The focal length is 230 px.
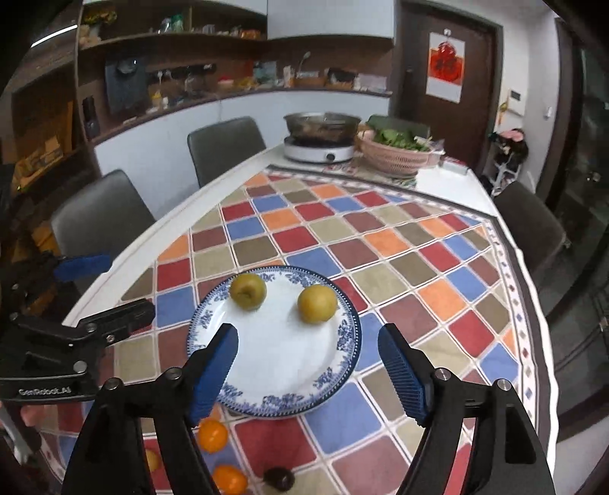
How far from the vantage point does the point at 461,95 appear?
1.374 metres

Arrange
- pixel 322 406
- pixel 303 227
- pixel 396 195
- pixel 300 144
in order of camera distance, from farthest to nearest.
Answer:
1. pixel 300 144
2. pixel 396 195
3. pixel 303 227
4. pixel 322 406

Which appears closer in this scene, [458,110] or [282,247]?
[282,247]

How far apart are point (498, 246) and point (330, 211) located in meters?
0.417

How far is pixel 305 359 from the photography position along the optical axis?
0.851 feet

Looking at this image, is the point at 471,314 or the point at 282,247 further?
the point at 282,247

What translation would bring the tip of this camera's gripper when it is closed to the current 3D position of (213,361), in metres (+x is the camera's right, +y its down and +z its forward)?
(-0.039, 0.003, -0.047)

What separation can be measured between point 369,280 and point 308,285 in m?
0.096

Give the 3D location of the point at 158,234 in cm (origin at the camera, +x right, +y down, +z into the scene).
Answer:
(-33.9, -6.4, 45.1)

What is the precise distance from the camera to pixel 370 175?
0.662 meters

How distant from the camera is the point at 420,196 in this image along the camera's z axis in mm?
581

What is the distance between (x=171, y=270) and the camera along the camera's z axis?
369 mm

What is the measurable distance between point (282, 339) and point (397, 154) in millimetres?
563

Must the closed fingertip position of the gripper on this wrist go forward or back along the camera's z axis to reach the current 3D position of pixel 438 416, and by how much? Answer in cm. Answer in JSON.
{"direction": "back", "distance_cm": 7.7}

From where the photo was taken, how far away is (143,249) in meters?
0.414

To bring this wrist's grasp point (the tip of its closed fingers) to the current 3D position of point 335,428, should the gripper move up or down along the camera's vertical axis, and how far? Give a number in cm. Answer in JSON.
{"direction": "down", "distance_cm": 13.7}

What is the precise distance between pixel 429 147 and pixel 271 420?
0.802m

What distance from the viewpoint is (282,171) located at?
676 mm

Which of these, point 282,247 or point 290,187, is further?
point 290,187

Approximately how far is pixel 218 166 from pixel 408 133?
0.717 m

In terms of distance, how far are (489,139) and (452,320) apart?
6.851ft

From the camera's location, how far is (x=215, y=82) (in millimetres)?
1278

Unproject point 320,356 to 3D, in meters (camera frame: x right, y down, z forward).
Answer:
(0.015, 0.111, 0.261)

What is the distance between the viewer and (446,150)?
5.878ft

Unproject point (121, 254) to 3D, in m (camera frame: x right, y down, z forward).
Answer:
(-0.407, -0.017, 0.396)

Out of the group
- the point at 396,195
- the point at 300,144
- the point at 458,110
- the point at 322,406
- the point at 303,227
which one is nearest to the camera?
the point at 322,406

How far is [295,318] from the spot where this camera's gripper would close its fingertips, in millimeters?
177
